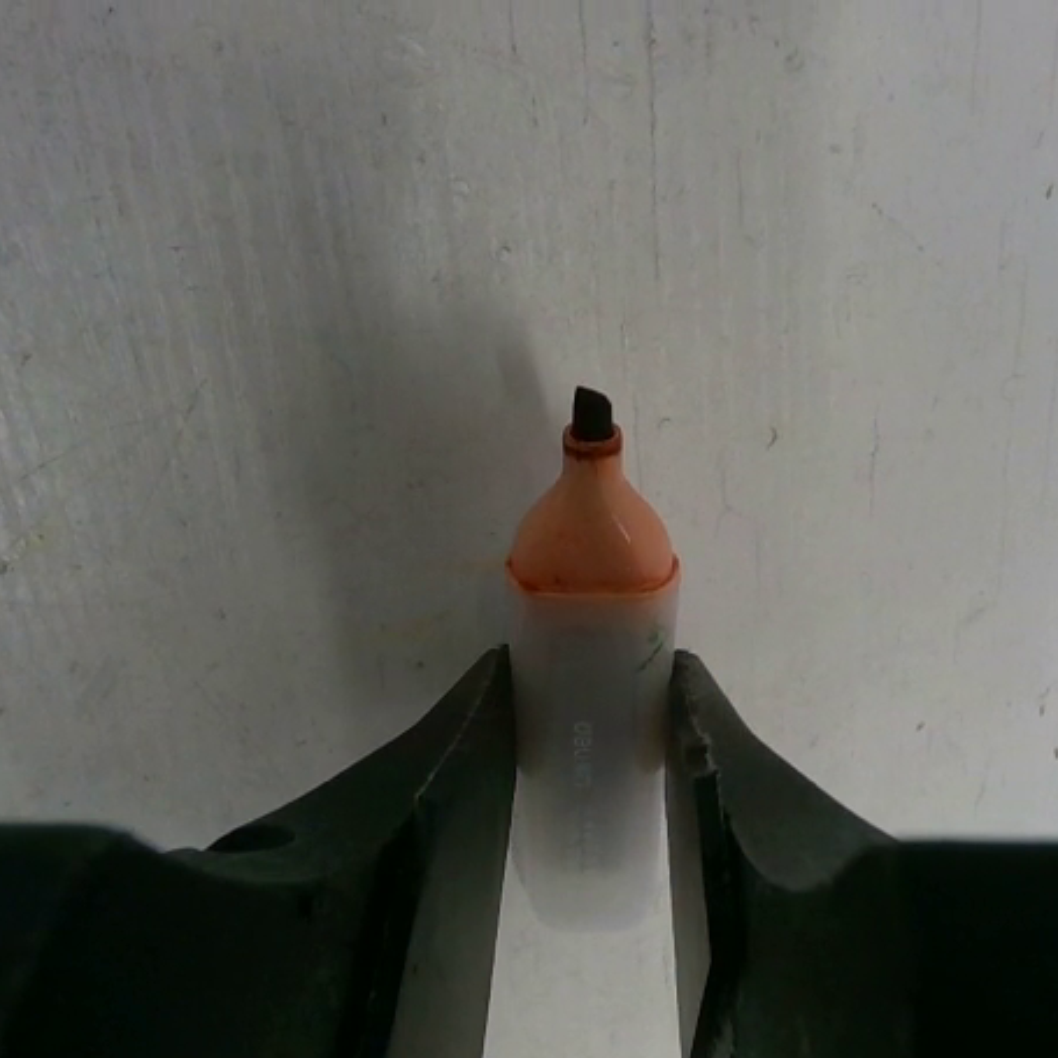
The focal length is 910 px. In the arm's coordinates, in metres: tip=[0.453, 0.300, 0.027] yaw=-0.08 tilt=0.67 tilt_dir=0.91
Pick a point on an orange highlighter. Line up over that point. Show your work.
Orange highlighter: pixel (591, 568)
Where the gripper would land: (592, 673)
Offset right in the image ~ -0.007 m
Offset up in the image ~ 0.026 m
Image right, in the arm's axes = (cos(yaw), sin(yaw)) = (cos(-0.08), sin(-0.08)) = (0.997, -0.080)
Image up, in the arm's axes = (-sin(yaw), cos(yaw)) = (0.080, 0.997)
Move = offset right * image right + offset up * image up = -0.007 * (0.997, -0.080) + 0.026 * (0.080, 0.997) = (-0.005, 0.026) m
New position = tip + move = (0.453, 0.300) + (-0.005, 0.026) = (0.448, 0.326) m
Length of the move = sqrt((-0.005)**2 + 0.026**2) = 0.026 m
Lined up to begin with (within 0.02 m)? 0.026 >= 0.02, so no
